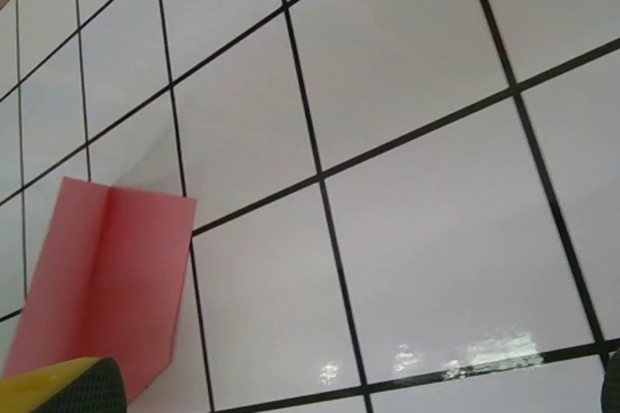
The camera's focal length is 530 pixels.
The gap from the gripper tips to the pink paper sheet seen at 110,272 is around 30.3 centimeters.
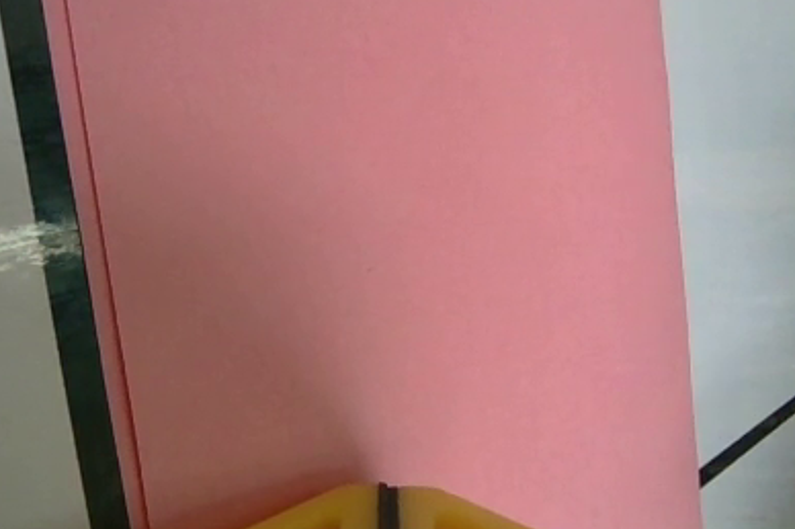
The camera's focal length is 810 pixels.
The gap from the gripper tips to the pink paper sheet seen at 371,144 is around 4.5 centimeters.
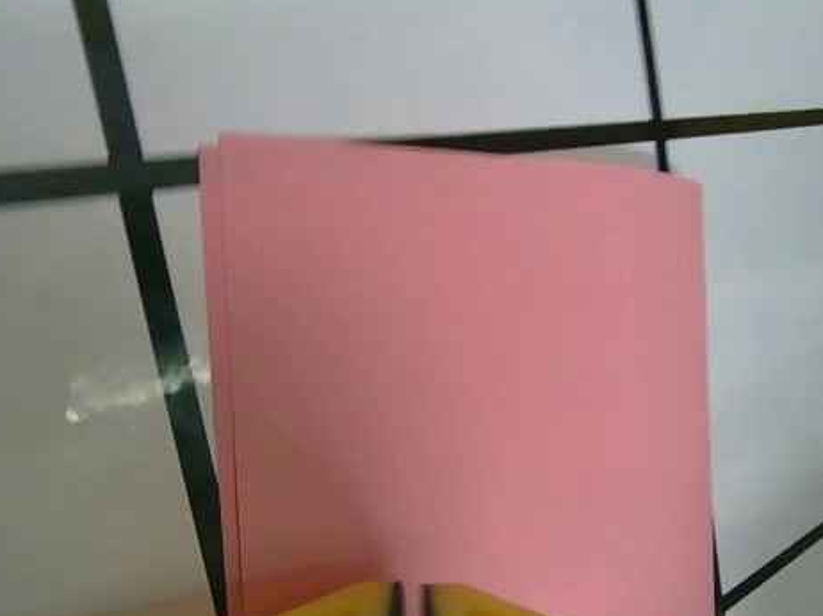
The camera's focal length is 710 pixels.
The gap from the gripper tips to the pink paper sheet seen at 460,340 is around 4.0 centimeters.
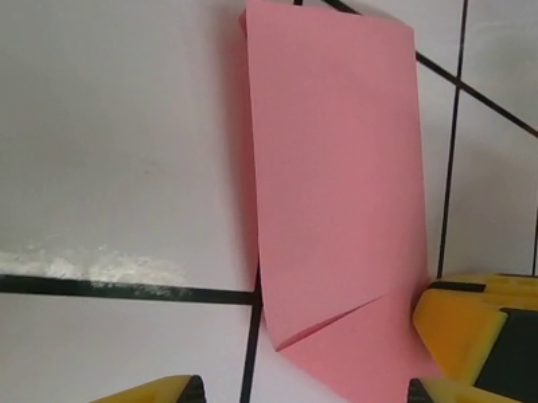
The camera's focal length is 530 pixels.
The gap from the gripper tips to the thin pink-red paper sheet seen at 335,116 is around 10.6 centimeters.
